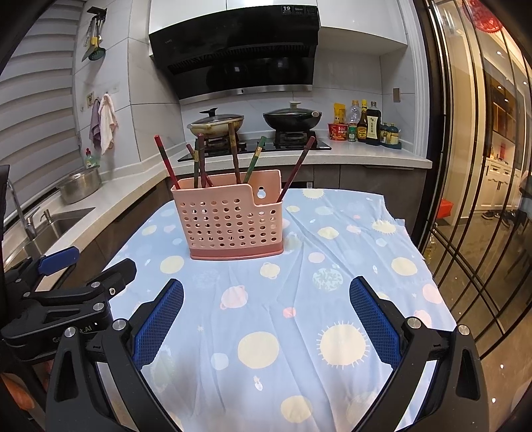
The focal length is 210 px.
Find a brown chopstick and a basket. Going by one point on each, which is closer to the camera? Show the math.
Brown chopstick: at (311, 140), depth ≈ 29.4 cm
Basket: at (228, 221), depth ≈ 33.9 cm
Comparison: 29.4 < 33.9
Answer: brown chopstick
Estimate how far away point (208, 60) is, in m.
0.865
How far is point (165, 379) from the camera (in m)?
0.176
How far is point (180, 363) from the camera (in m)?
0.201
